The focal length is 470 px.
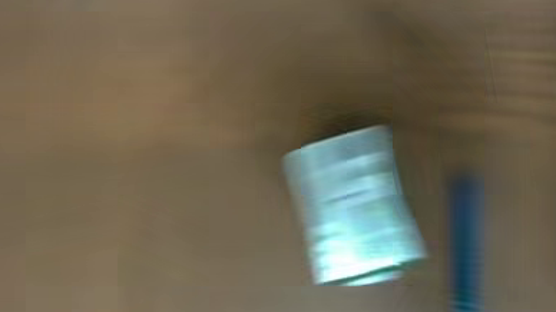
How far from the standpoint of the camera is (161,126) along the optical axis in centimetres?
34.4

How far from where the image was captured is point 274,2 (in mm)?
352

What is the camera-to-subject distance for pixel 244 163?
321 mm

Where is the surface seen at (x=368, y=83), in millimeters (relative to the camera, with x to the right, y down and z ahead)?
(62, -49, 318)

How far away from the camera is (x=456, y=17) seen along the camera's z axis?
31.7 cm

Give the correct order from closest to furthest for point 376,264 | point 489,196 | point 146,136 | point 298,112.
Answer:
point 376,264 → point 489,196 → point 298,112 → point 146,136

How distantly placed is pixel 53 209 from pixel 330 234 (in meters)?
0.207

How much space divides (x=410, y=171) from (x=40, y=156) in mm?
271

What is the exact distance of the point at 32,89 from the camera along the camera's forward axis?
1.241 feet

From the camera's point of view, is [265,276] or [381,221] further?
[265,276]

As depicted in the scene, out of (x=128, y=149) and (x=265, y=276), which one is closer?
(x=265, y=276)

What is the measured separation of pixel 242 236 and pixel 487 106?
0.181m

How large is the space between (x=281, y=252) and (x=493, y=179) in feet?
0.464

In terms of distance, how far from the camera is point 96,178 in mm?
344

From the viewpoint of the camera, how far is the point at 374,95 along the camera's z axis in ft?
1.032

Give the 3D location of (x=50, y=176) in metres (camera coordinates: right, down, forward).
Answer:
(-0.168, 0.016, 0.353)

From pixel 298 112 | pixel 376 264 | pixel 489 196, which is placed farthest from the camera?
pixel 298 112

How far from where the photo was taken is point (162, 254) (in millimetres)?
317

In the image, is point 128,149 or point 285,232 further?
point 128,149

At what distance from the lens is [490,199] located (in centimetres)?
27.9

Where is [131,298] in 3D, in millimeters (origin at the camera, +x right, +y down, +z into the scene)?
(-98, 96, 313)

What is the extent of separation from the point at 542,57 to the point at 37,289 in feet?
1.237

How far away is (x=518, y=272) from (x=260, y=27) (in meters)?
0.240
